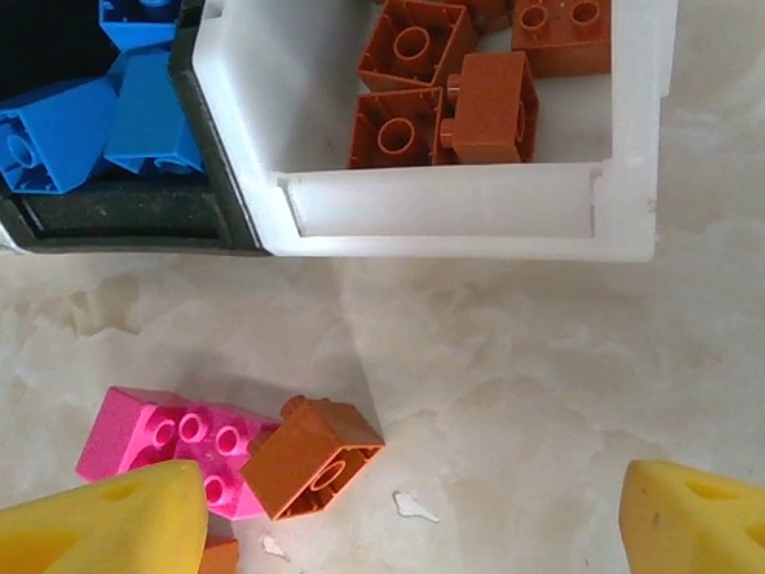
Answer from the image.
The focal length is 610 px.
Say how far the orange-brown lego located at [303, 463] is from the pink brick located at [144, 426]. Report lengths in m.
Roughly 0.065 m in a straight line.
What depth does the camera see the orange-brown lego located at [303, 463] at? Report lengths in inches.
Estimated at 6.9 in.
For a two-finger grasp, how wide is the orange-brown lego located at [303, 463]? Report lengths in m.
I'd put it at 0.040 m.
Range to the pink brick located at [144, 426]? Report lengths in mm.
Depth: 203 mm.
